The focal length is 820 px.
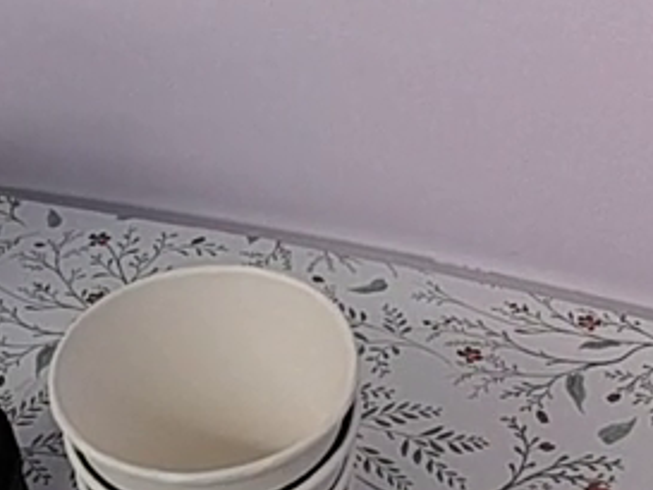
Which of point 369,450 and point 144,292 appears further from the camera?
point 369,450

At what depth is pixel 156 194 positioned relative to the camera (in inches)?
26.40

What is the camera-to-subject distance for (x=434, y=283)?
0.566 metres

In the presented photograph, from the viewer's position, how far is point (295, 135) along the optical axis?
1.960 ft

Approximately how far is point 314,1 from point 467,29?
103mm

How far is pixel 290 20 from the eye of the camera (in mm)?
547

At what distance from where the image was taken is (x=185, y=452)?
27.0cm

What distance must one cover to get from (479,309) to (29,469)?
0.307 metres

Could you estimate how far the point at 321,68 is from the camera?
56.0cm

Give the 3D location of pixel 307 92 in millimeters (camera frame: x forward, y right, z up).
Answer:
(575, -13, 109)

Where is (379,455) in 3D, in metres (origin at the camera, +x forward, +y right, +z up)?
(0.440, 0.030, -0.116)

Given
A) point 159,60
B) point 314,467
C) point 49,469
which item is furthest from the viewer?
point 159,60

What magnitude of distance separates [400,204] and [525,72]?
0.460 feet

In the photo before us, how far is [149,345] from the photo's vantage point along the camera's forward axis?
253 mm

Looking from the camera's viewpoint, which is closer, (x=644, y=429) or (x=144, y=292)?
(x=144, y=292)

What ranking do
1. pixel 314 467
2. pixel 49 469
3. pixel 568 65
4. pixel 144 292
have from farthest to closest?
pixel 568 65, pixel 49 469, pixel 144 292, pixel 314 467

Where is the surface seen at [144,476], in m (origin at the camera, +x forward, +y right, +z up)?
(0.192, -0.045, -0.057)

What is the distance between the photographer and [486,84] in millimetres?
527

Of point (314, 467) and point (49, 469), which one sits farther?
point (49, 469)

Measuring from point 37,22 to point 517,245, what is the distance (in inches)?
16.11

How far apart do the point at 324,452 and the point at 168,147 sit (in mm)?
467

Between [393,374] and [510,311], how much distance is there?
0.102 metres

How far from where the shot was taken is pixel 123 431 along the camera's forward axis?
24.6cm
